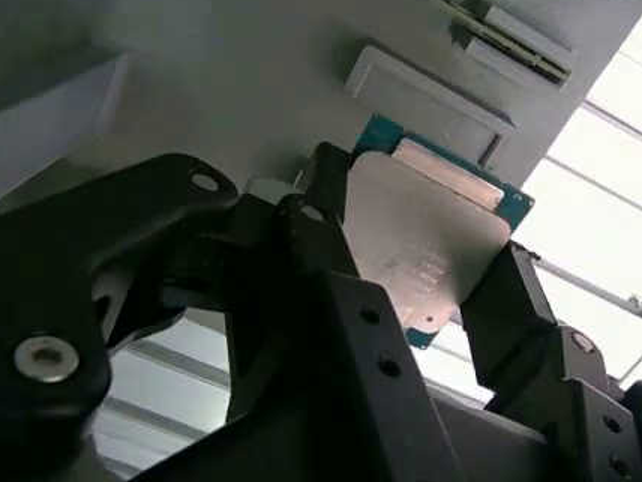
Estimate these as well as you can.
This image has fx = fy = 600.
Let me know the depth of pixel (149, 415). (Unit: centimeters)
~28.7 centimeters
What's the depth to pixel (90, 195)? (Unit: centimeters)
~9.1 centimeters
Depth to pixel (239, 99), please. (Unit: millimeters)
~207 millimeters
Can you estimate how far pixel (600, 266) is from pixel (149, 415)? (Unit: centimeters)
~21.4 centimeters
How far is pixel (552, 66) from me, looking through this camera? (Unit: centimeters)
~17.0 centimeters
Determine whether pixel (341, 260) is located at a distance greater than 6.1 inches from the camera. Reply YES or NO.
NO
